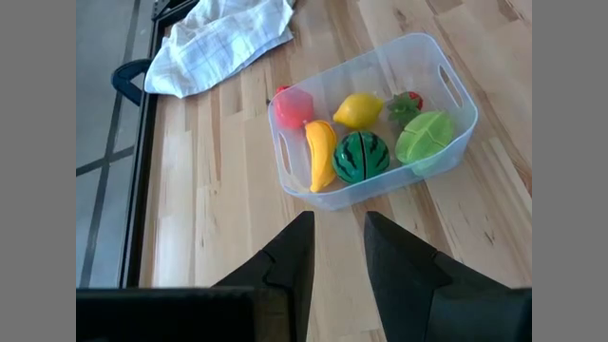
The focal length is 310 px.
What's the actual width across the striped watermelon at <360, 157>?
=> About 5.9 centimeters
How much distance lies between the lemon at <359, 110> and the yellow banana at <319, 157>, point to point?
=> About 7.2 centimeters
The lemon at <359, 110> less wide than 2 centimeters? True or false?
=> False
